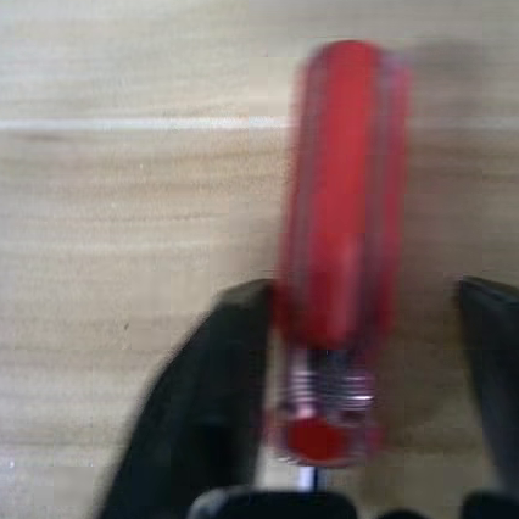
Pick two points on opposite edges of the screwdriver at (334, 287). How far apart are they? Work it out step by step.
Physical size ≈ 8.7 cm
Edges: (314, 464), (363, 42)
Size in pixels = sqrt((363 - 314)^2 + (464 - 42)^2) = 425 px
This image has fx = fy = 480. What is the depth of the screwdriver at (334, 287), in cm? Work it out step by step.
Distance = focal length * physical size / size in pixels = 480 * 8.7 / 425 = 9.8 cm
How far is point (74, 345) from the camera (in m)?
0.118
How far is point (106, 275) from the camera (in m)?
0.122
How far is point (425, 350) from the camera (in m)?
0.108
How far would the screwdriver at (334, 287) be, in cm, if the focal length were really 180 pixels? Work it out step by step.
Distance = focal length * physical size / size in pixels = 180 * 8.7 / 425 = 3.7 cm
